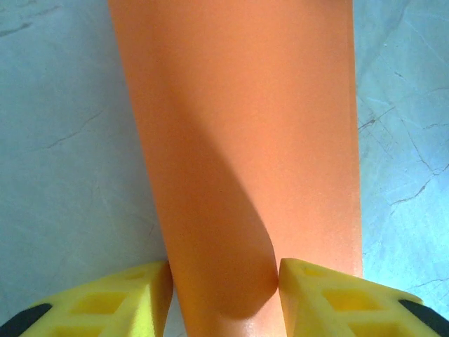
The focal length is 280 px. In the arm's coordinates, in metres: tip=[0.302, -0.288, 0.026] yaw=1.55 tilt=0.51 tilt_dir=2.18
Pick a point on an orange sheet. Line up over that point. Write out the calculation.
Orange sheet: pixel (242, 86)
Spot straight below the gripper: (222, 273)
Gap right in the picture ≈ 0.007 m
Gap up in the picture ≈ 0.061 m
Picture right, in the arm's axes = (cos(yaw), sin(yaw)) = (cos(1.55), sin(1.55)) = (0.021, 1.000)
Picture up, in the arm's axes = (-sin(yaw), cos(yaw)) = (-1.000, 0.021)
Move = gap right × picture right + gap up × picture up = 0.007 × (0.021, 1.000) + 0.061 × (-1.000, 0.021) = (-0.061, 0.008) m
New position = tip + move = (0.302, -0.288) + (-0.061, 0.008) = (0.241, -0.280) m
Distance to move = √((-0.061)² + 0.008²) = 0.062 m
Lined up already (within 0.02 m)? 0.062 ≥ 0.02, so no
